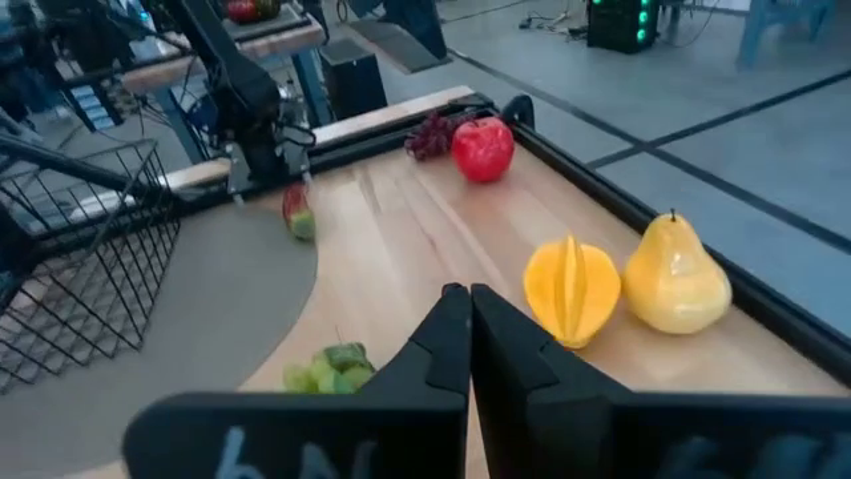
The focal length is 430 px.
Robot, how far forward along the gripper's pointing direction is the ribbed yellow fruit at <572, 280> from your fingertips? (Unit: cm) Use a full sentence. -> For the fingertips to be even with the ribbed yellow fruit at <572, 280>, the arm must advance 20.6 centimetres.
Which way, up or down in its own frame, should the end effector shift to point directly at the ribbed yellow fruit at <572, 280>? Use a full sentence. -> In the tool frame, pointing straight at the ribbed yellow fruit at <572, 280> requires the gripper to move down.
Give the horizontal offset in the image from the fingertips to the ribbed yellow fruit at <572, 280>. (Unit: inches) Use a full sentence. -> Taken left-right from the claw, the ribbed yellow fruit at <572, 280> is located 4.1 inches right.
